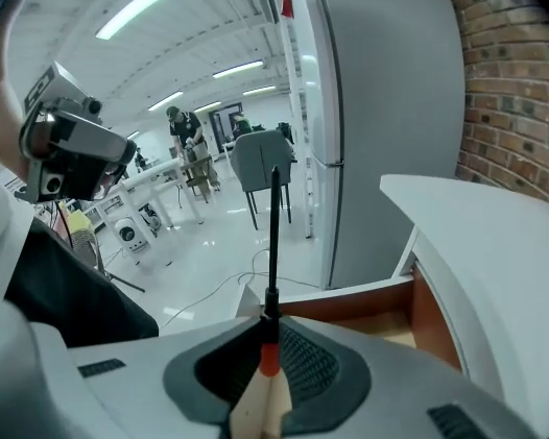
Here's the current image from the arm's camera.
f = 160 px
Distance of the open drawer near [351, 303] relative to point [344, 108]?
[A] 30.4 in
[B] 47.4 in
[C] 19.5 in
C
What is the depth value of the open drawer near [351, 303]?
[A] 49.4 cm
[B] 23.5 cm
B
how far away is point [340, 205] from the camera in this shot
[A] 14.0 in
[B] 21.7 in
B
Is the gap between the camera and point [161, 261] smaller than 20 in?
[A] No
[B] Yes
A
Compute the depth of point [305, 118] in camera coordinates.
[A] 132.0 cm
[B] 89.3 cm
B
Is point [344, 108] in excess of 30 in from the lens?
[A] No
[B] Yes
A
